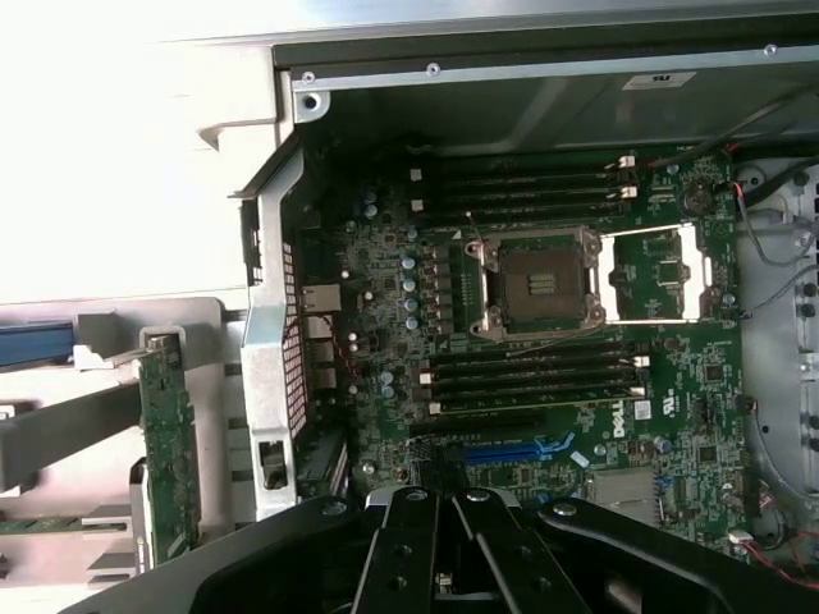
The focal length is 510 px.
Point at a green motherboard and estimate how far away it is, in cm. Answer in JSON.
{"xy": [535, 316], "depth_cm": 35.1}
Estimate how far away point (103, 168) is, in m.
0.367
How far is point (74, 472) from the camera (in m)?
0.366
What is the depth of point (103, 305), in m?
0.367
